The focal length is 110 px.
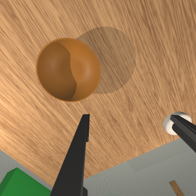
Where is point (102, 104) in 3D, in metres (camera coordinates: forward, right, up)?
(0.369, 0.013, -0.022)

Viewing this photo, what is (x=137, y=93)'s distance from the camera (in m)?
0.364

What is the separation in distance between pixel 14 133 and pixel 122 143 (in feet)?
1.296

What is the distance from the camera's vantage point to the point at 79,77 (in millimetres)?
321

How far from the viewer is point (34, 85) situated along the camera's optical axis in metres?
0.323

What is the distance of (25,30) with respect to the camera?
0.872ft

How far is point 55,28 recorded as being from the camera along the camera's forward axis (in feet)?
0.889

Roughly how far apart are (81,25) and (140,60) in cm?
17.8

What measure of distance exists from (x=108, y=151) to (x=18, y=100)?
0.368m

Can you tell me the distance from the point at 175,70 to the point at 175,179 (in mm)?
2369

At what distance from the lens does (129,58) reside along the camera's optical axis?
31.7 cm

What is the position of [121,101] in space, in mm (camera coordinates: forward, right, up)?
(370, 75, -10)

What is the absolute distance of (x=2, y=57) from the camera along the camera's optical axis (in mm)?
285

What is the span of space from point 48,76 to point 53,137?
0.228m

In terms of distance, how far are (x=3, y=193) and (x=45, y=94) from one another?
165.7cm

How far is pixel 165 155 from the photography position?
164.3cm

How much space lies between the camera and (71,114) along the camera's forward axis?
0.375m

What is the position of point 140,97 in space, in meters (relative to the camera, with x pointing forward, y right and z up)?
(0.371, 0.135, 0.003)
